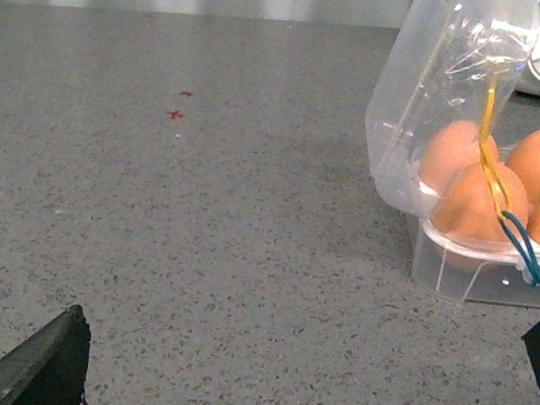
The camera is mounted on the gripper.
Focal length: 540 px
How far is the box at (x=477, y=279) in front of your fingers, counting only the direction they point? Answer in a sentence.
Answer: In the pointing direction, the distance still to close between the jaws and the box at (x=477, y=279) is 123 millimeters.
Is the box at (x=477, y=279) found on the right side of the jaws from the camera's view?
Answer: yes
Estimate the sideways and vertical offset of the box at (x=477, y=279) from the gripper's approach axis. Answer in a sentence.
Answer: The sideways and vertical offset from the gripper's axis to the box at (x=477, y=279) is 92 millimeters to the right and 83 millimeters down.
